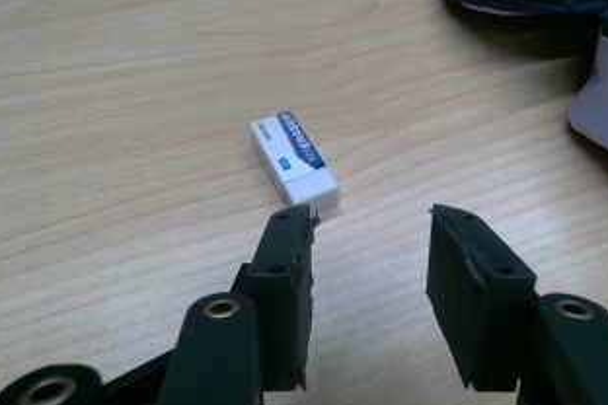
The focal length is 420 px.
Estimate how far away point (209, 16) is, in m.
0.223
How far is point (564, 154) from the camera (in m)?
0.169
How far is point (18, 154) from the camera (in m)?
0.167
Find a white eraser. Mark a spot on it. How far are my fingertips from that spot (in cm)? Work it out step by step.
Where the fingertips would meet: pixel (365, 244), depth: about 11.4 cm
White eraser: pixel (285, 148), depth: about 15.4 cm
Forward = object depth - fingertip depth = 15.4 - 11.4 = 4.0 cm
Right of the fingertips: about -2.6 cm
Down from the fingertips: about -3.2 cm
Straight-line distance = sqrt(forward^2 + right^2 + down^2) = sqrt(4.0^2 + (-2.6)^2 + (-3.2)^2) = 5.7 cm
